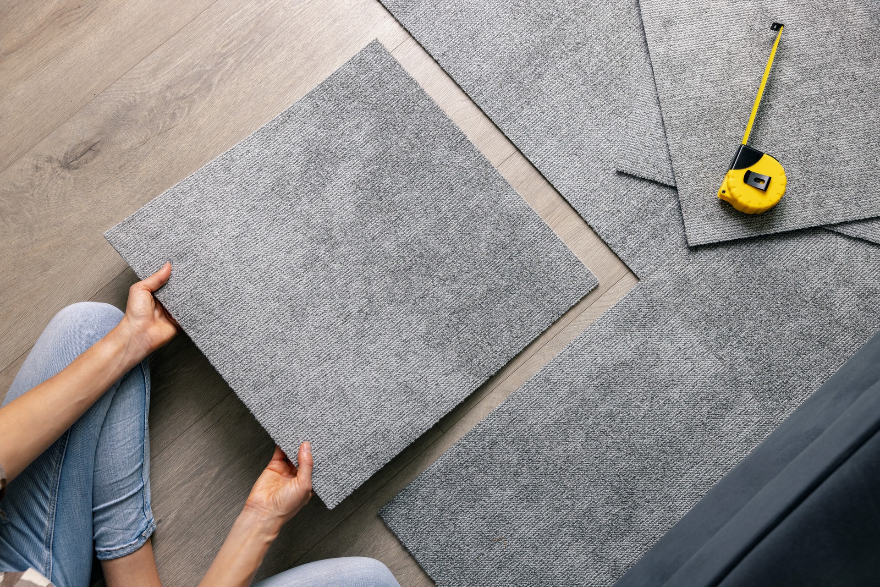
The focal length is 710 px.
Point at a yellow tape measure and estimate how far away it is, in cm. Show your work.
Pixel: (753, 165)
Edge pixels: (748, 212), (774, 22)
Size in pixels = √((774 - 748)² + (212 - 22)²) = 192 px
True size ≈ 27.0 cm
Distance from the camera = focal length × true size / size in pixels = 710 × 27.0 / 192 = 99.8 cm
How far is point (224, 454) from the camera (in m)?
0.993
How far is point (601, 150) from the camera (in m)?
1.033
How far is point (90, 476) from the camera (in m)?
0.902
